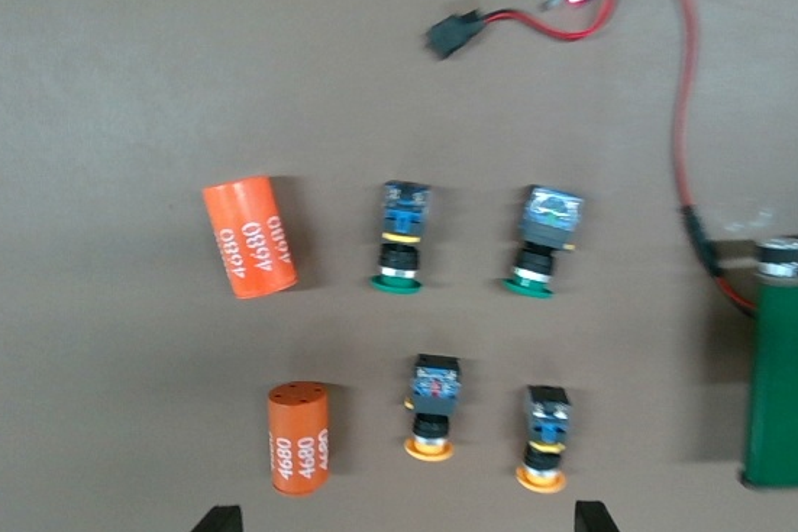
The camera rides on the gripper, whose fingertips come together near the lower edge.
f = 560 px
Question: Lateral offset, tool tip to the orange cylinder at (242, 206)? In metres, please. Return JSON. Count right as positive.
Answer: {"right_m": -0.131}

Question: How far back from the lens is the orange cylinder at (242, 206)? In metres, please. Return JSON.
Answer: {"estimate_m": 0.384}

